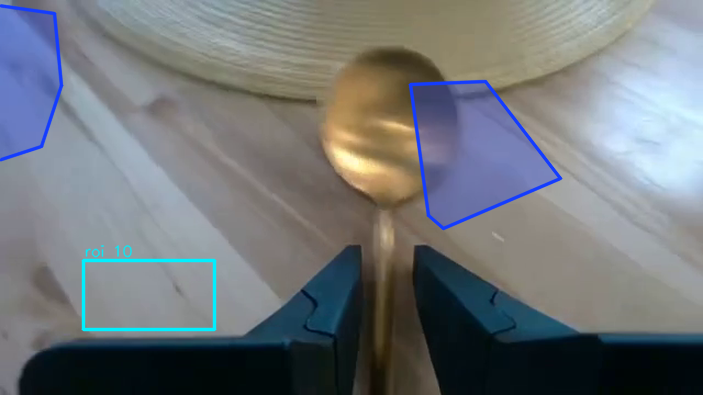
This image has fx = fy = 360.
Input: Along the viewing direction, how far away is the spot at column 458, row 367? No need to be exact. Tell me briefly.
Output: Somewhere near 7 centimeters.
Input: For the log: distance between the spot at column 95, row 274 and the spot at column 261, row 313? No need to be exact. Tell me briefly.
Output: Around 5 centimeters.
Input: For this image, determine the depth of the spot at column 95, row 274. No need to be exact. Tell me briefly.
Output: 11 centimeters, roughly.
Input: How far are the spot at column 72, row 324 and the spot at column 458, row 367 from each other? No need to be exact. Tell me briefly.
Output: Estimated: 11 centimeters.
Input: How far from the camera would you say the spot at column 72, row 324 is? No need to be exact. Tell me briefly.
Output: 10 centimeters or so.
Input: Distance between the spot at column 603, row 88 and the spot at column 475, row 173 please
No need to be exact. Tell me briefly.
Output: Roughly 7 centimeters in a straight line.
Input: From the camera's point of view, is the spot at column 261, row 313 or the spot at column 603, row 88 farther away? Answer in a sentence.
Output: The spot at column 603, row 88 sits farther back.
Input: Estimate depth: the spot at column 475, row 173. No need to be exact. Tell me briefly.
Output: Roughly 13 centimeters from the viewpoint.
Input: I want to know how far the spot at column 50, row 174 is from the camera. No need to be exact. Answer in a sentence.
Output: It's roughly 13 centimeters from the lens.
